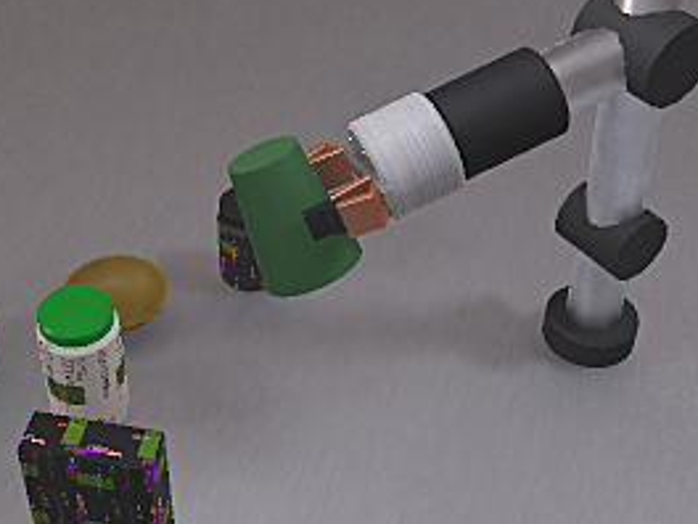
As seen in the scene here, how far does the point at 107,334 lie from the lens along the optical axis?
100.5cm

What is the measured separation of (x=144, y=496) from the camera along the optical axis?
84.6 centimetres

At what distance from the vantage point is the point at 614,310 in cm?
112.5

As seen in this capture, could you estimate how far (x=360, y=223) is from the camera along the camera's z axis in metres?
0.763

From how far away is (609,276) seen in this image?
1091mm

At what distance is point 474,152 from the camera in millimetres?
800
